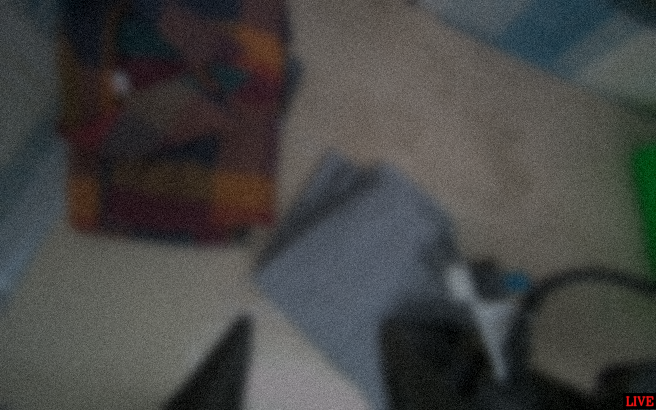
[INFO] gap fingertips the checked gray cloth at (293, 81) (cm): 31.9
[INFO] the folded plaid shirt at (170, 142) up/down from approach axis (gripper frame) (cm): up: 3.4
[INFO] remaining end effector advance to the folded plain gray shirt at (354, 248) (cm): 16.6
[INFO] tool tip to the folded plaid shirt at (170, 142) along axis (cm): 16.1
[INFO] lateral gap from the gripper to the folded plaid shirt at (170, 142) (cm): left: 13.6
